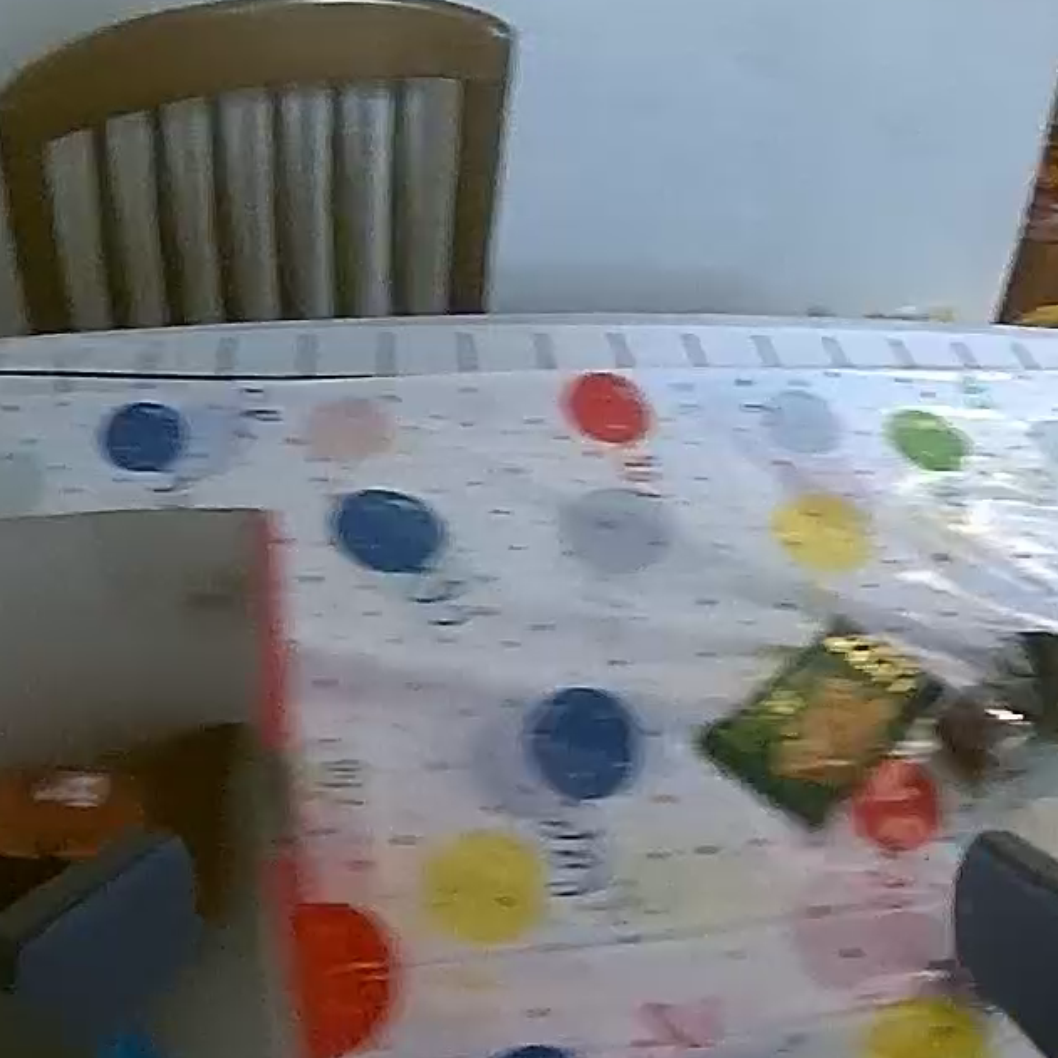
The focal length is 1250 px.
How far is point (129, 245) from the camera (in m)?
1.01
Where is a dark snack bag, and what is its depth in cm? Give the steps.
Position in the image: (835, 710)
Opposite edges: (775, 674), (873, 768)
Apparent span = √((873 − 775)² + (768 − 674)²) = 136 px
Real span ≈ 4.8 cm
Depth = focal length × real span / apparent span = 1250 × 4.8 / 136 = 44.1 cm
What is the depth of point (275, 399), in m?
0.55
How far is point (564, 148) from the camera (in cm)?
122.6
